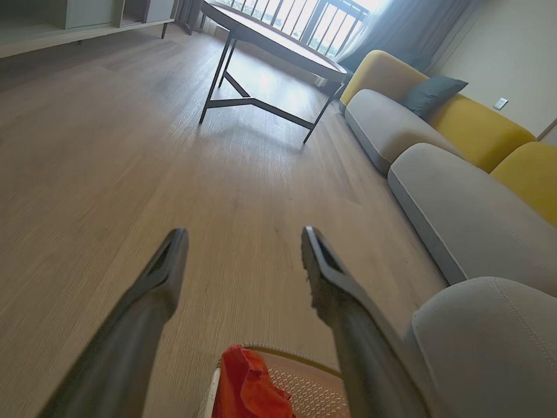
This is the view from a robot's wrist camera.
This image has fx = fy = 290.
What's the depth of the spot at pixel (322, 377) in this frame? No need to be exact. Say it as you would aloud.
Fifty-one centimetres.
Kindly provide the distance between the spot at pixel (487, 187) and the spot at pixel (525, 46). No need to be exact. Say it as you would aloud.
One hundred seventy-four centimetres.
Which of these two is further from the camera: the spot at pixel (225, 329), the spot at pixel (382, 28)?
The spot at pixel (382, 28).
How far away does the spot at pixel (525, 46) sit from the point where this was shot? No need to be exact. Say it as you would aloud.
Two hundred twenty-one centimetres.
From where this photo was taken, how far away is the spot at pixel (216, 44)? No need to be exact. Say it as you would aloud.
Two hundred eighty-one centimetres.
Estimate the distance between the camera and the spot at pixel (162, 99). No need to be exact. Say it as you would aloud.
One hundred thirty-five centimetres.
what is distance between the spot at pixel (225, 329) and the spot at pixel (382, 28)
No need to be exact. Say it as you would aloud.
Three hundred fifty centimetres.
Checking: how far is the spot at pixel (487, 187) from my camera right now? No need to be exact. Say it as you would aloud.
One hundred thirty-three centimetres.
